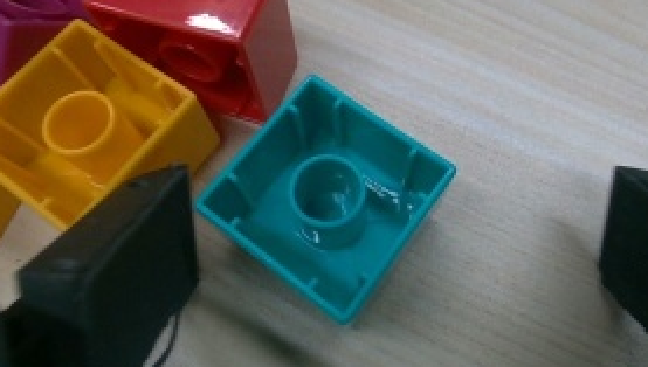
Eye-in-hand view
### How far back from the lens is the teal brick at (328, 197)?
It's about 10.5 centimetres away.

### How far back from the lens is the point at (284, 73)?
It's about 11.2 centimetres away.

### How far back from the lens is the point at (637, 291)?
It's about 7.7 centimetres away.

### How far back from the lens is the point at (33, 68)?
It's about 9.5 centimetres away.

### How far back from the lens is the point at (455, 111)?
It's about 11.4 centimetres away.

